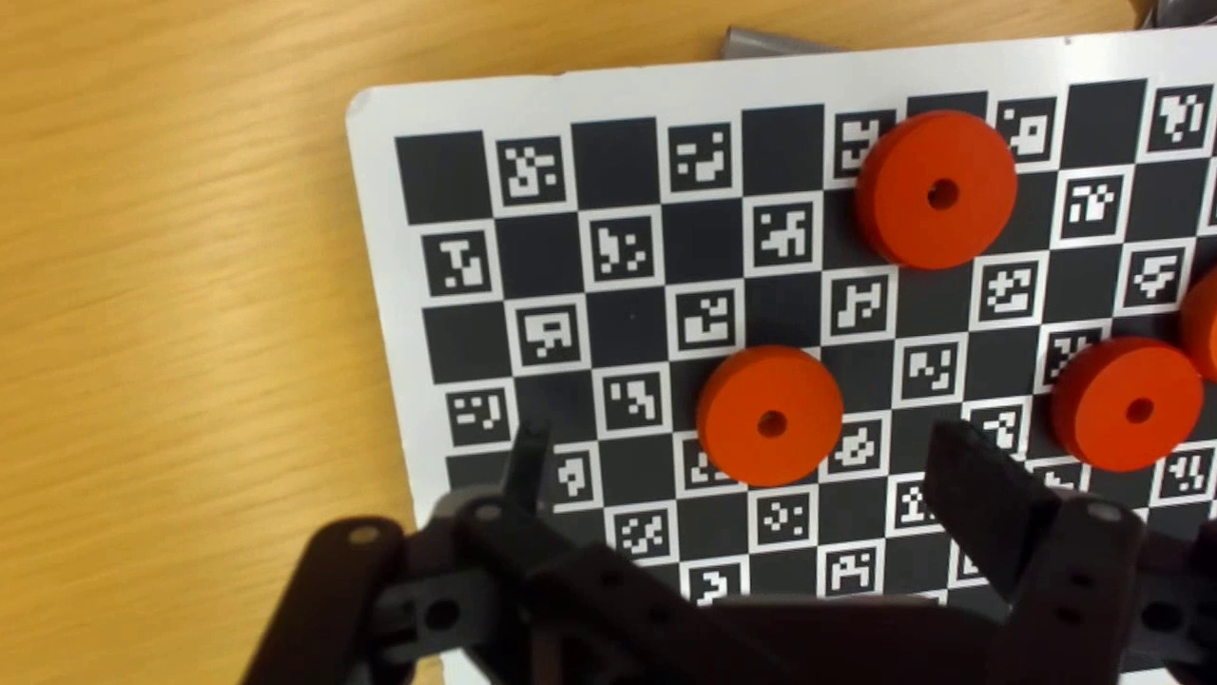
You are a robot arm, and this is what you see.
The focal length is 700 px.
A person stands across from the camera looking straight at it. To that person, is the orange disc at (771,407) on the right or left side of the reddish-orange disc at (1130,391)?
=> right
From the camera's view, which of the two is not the leftmost: the reddish-orange disc at (1130,391) or the orange disc at (771,407)?
=> the reddish-orange disc
